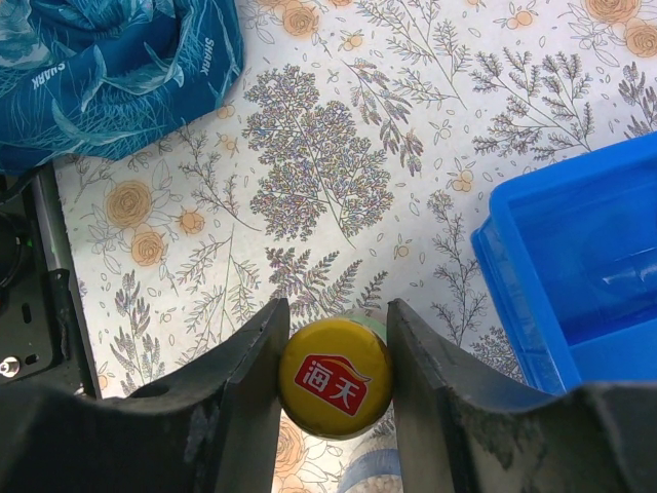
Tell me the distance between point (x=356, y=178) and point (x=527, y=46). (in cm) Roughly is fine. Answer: 17 centimetres
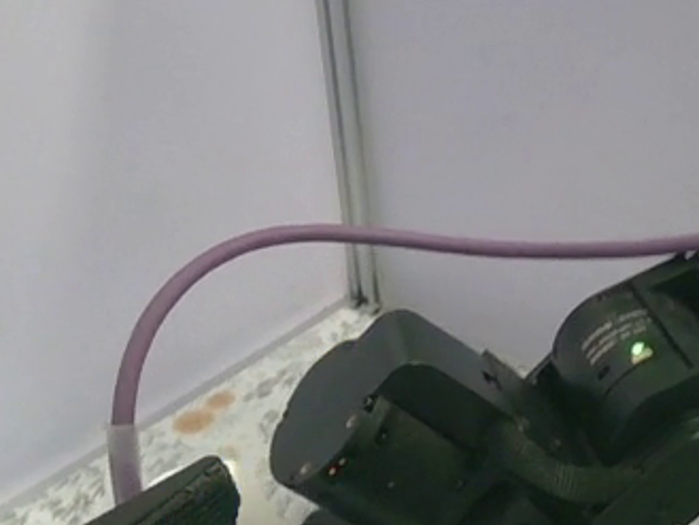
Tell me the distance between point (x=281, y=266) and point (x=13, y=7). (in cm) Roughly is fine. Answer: 40 centimetres
